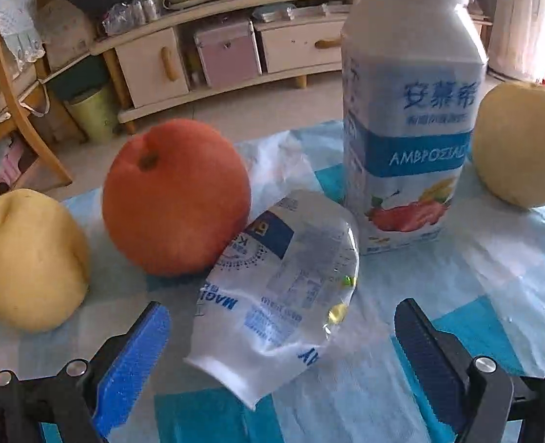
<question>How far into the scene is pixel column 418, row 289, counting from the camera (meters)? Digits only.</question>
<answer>0.129</answer>
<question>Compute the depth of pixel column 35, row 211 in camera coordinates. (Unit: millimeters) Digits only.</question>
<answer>117</answer>
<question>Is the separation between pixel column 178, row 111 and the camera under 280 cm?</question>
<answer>yes</answer>
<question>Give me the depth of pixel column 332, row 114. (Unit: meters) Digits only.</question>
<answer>1.027</answer>
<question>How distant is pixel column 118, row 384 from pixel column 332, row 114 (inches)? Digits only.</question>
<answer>42.7</answer>
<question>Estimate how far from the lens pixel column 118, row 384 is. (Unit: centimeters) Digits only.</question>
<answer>6.8</answer>
